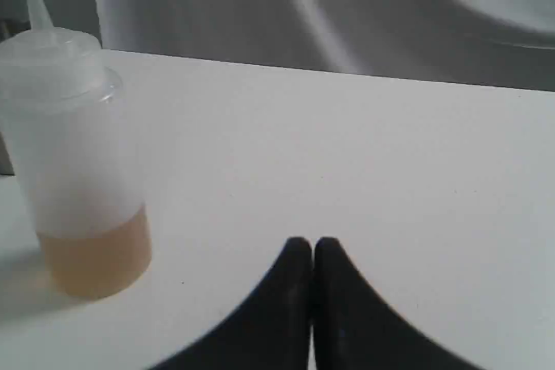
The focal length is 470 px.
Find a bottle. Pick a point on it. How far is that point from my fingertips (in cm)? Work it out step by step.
Where the fingertips would meet: at (312, 272), depth: about 12.1 cm
Bottle: at (76, 170), depth: about 27.2 cm
Forward = object depth - fingertip depth = 27.2 - 12.1 = 15.1 cm
Right of the fingertips: about -13.6 cm
Down from the fingertips: about -2.2 cm
Distance = sqrt(forward^2 + right^2 + down^2) = sqrt(15.1^2 + (-13.6)^2 + (-2.2)^2) = 20.4 cm
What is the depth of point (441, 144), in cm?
52.4
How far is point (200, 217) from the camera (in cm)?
40.1
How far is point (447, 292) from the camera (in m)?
0.347
